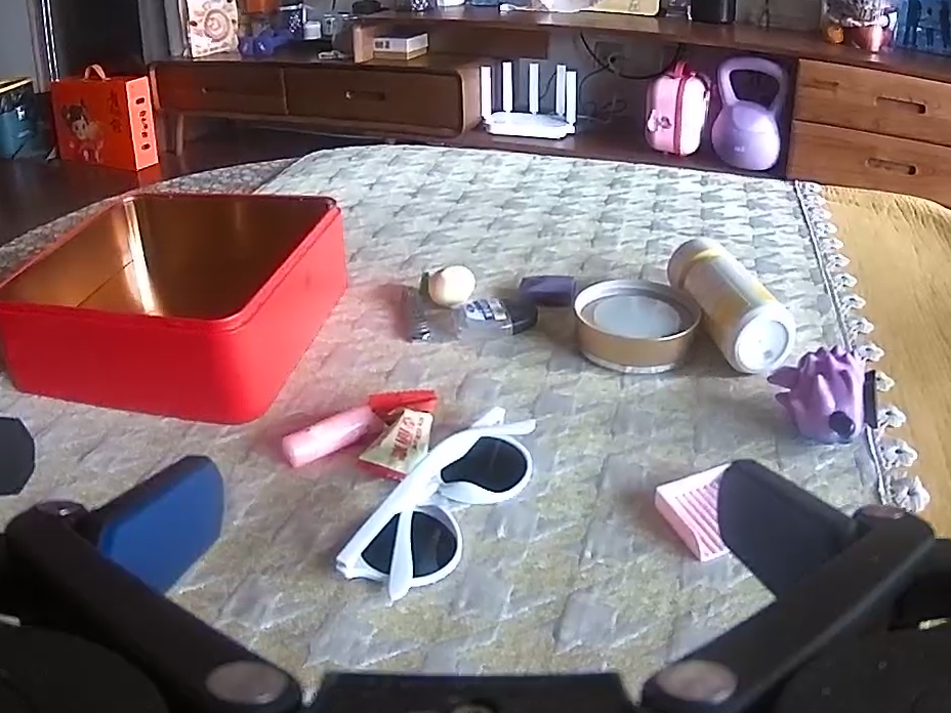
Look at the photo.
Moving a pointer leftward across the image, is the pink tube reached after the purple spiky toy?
yes
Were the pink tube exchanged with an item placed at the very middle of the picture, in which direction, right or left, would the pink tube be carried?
right
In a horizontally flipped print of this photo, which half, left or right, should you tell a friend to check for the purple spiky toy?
left
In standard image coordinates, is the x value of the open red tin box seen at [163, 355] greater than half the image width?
no
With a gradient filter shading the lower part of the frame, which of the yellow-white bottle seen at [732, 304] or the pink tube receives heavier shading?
the pink tube
